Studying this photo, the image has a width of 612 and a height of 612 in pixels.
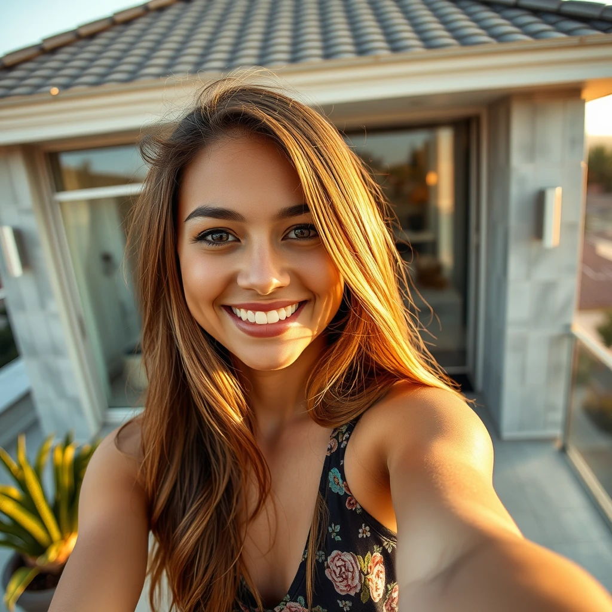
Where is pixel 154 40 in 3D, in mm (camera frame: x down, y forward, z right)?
(-2300, 3779, -1312)

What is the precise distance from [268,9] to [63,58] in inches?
74.1

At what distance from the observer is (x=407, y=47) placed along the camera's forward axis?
9.21ft

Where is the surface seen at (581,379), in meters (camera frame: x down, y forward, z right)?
(0.56, 3.31, 2.09)

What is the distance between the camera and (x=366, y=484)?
97 cm

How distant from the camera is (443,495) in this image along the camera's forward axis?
676mm

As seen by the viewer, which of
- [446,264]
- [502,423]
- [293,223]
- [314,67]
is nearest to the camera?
[293,223]

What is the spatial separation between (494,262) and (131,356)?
368 centimetres

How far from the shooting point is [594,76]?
2650 mm

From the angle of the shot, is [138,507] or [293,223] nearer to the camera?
[293,223]

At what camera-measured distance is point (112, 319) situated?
4508 millimetres

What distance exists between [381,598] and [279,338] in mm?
629

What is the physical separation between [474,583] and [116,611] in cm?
80

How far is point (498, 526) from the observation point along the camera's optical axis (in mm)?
593

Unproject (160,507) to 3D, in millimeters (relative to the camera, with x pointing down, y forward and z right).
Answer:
(526, 1143, -381)

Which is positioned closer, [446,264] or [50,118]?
[50,118]

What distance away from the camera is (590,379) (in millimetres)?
3154

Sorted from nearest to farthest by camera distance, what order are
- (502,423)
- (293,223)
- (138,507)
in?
(293,223) < (138,507) < (502,423)

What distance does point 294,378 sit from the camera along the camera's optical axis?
123cm

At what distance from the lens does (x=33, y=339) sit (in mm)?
4062

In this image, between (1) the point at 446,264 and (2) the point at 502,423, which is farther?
(1) the point at 446,264

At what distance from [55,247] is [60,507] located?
257cm

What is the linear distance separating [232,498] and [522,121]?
10.5 ft
